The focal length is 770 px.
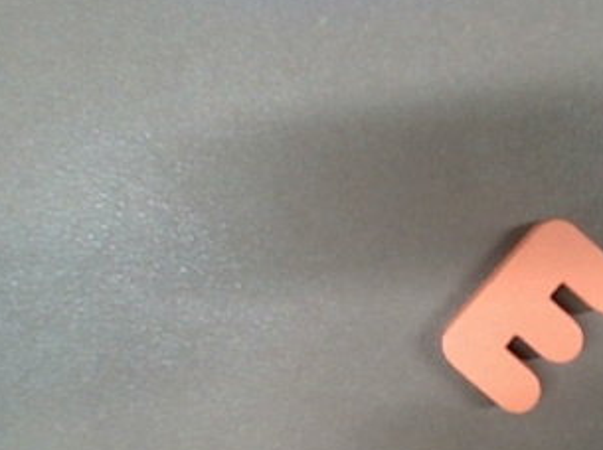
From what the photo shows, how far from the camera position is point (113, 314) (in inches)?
5.89

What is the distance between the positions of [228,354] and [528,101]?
7.2 cm

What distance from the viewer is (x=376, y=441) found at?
0.142 meters

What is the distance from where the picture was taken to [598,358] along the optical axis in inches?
5.32

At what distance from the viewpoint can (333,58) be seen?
0.469 feet

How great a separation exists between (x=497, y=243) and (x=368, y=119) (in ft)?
0.106

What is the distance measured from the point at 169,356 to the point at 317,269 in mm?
32

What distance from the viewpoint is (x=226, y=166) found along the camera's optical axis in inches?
5.75

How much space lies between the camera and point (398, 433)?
0.141 m

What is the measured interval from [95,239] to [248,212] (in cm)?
2.9

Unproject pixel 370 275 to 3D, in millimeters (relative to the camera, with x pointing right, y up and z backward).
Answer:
(13, -9, -142)

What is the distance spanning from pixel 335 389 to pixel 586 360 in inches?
1.88

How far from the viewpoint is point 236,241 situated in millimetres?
146

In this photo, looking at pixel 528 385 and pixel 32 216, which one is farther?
pixel 32 216

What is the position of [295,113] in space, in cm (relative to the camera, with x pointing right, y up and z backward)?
(-0.1, 2.0, -14.4)

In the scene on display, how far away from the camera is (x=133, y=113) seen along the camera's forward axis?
0.488 ft

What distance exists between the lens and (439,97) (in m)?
0.140

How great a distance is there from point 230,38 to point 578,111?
6.4 cm

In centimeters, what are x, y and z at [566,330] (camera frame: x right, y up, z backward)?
(4.7, -1.9, -13.1)
